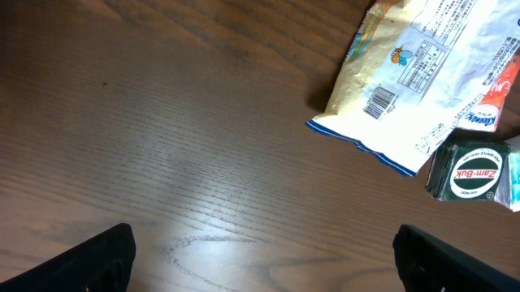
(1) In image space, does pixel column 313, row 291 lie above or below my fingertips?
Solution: below
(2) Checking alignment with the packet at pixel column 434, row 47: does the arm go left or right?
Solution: right
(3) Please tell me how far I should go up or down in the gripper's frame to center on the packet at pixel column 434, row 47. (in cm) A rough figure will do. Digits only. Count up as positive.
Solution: 5
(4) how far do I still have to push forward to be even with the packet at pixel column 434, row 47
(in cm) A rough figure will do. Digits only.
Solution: 15
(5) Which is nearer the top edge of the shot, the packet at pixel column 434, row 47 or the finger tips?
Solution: the packet at pixel column 434, row 47
